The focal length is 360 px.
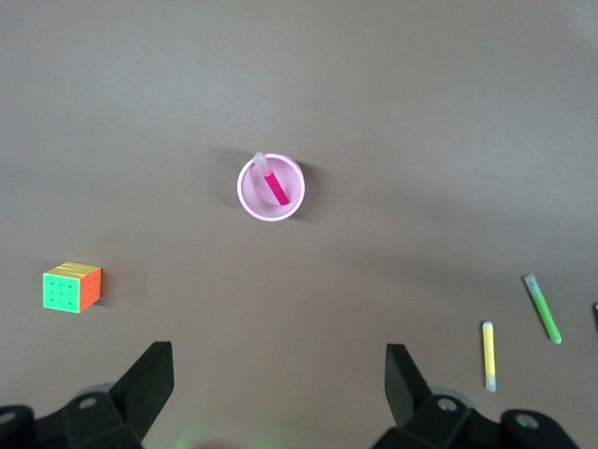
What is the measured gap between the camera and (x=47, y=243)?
24.04 inches

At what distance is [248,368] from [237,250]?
219 millimetres

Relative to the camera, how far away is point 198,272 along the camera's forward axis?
2.004ft

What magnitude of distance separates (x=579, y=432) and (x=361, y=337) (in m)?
0.435

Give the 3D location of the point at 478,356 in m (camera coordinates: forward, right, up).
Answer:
(0.623, 0.307, -0.222)

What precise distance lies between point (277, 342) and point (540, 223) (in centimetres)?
47.3

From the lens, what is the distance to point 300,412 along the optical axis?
0.663 meters

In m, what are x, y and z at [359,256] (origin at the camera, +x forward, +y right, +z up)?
(0.592, 0.094, -0.046)

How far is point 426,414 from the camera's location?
0.101m

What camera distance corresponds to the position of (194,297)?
0.621m

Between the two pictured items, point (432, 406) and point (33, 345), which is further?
point (33, 345)

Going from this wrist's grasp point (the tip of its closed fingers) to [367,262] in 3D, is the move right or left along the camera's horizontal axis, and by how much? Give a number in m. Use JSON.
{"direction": "right", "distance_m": 0.118}

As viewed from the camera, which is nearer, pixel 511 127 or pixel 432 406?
pixel 432 406

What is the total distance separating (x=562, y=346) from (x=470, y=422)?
0.665 m

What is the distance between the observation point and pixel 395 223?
1.892 ft

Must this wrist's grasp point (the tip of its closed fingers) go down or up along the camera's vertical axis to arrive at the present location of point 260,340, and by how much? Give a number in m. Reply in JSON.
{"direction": "down", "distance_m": 0.134}

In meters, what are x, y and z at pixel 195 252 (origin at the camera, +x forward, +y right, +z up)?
(0.603, -0.176, -0.039)

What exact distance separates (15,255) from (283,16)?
593 mm

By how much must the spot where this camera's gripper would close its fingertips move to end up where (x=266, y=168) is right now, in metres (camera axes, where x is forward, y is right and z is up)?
(0.310, -0.035, 0.140)

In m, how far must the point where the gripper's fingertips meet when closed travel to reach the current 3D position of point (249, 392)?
0.554

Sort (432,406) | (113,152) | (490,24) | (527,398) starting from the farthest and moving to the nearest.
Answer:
1. (527,398)
2. (113,152)
3. (490,24)
4. (432,406)

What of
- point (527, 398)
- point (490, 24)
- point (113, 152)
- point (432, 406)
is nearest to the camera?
point (432, 406)

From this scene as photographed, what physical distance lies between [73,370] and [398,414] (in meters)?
0.731

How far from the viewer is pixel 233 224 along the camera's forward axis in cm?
58.9

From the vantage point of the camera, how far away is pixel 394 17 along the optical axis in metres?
0.511

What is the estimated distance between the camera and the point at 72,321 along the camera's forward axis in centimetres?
64.2

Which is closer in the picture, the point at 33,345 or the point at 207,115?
the point at 207,115
